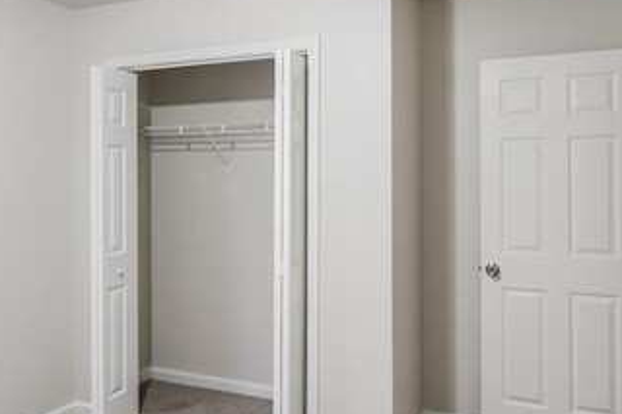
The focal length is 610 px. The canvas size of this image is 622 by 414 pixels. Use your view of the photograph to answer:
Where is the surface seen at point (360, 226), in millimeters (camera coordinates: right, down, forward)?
(232, 93, 2941)

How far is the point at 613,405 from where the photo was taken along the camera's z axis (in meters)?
3.14

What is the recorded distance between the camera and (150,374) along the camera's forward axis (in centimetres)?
434

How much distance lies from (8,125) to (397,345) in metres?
2.32

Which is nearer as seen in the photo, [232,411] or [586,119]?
[586,119]

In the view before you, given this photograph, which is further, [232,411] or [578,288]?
[232,411]

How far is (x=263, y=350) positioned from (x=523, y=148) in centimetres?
205

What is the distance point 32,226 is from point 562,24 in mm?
3081

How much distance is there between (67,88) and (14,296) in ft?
4.08

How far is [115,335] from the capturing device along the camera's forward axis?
3.41 m

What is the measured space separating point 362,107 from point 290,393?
1.39m

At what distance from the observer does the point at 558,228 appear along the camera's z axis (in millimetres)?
3204

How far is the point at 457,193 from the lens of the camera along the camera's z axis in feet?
11.6

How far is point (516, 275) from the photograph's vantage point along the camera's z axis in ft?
10.8

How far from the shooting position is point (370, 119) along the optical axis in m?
2.90

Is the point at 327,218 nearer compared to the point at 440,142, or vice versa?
the point at 327,218

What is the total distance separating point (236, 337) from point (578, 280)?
2.13 meters

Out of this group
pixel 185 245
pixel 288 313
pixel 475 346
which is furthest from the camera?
pixel 185 245

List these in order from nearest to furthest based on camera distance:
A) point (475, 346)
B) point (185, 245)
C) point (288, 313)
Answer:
point (288, 313), point (475, 346), point (185, 245)

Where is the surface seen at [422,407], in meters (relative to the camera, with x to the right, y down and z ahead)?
(0.64, 1.16, 3.60)

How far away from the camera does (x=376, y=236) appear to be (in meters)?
2.91

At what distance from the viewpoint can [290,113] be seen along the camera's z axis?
282 cm

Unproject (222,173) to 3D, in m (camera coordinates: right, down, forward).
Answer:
(-0.60, -0.22, 4.09)
